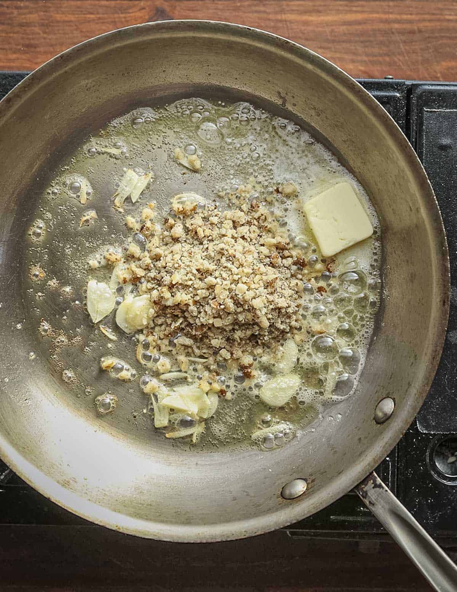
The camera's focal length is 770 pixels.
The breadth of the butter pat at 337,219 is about three centimetres.
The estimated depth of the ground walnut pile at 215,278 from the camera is forty-two centimetres.
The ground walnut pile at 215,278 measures nine centimetres across.
